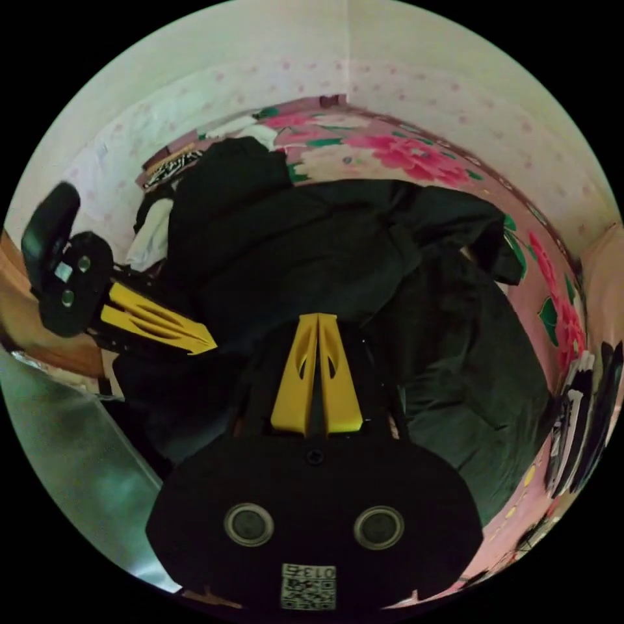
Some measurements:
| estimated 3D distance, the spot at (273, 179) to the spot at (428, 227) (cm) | 33 |
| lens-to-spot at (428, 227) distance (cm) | 29 |
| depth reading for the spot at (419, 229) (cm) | 29 |
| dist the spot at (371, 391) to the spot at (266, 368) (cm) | 5 |
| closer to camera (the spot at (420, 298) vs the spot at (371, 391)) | spot at (371, 391) |
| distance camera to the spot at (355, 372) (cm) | 8 |
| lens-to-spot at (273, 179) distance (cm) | 32 |
